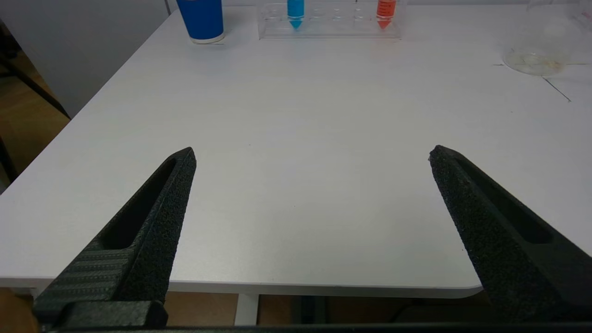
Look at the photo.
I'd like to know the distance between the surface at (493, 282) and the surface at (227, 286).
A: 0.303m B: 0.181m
B
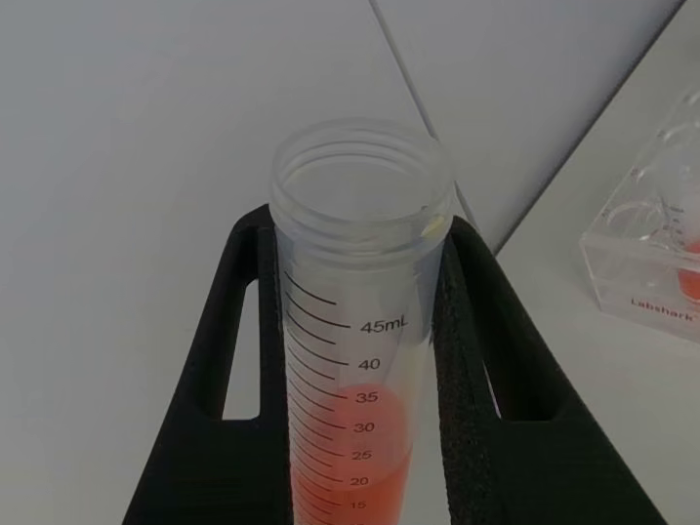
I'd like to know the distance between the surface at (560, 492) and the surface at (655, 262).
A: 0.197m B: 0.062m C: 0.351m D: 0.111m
C
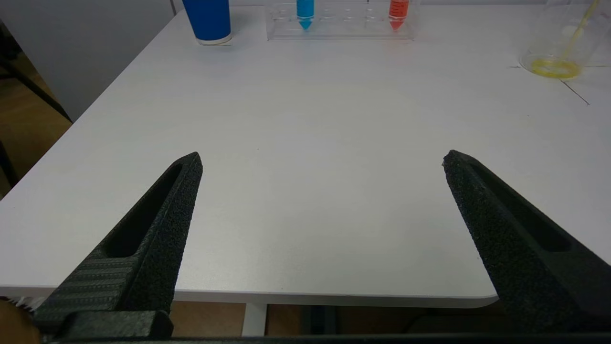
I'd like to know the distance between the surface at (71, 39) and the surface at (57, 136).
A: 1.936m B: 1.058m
B
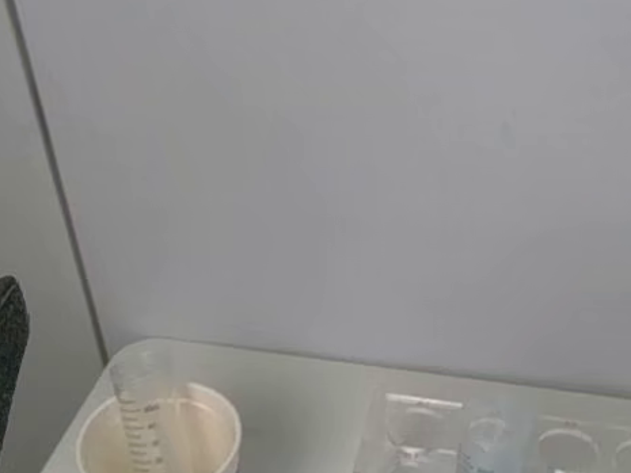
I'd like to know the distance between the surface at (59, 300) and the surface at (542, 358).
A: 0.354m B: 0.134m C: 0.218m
A
